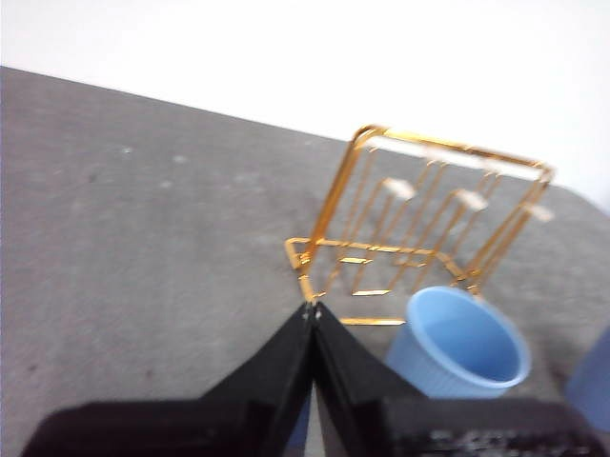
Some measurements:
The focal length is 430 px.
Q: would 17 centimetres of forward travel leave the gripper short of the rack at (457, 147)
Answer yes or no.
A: yes
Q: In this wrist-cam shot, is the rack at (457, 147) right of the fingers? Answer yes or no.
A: yes
